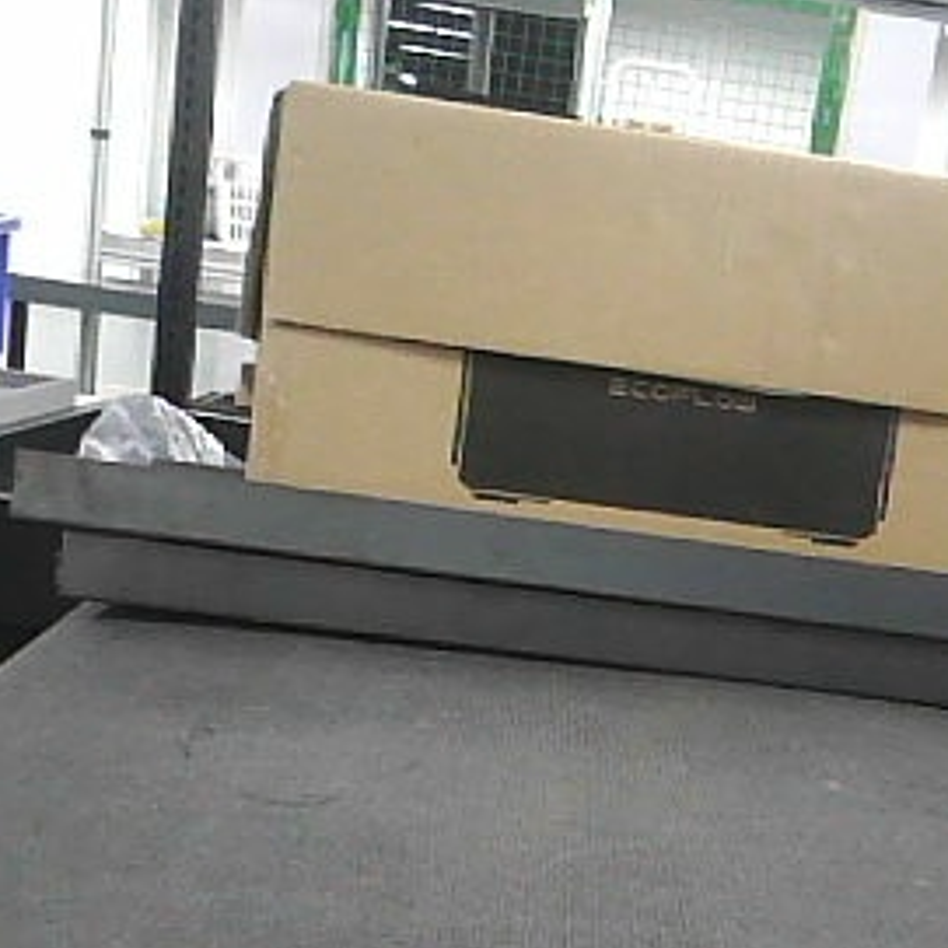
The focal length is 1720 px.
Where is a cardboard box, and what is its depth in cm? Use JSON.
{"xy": [540, 320], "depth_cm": 90.9}
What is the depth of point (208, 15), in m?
1.65
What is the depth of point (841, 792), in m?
0.79
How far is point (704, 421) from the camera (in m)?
0.93
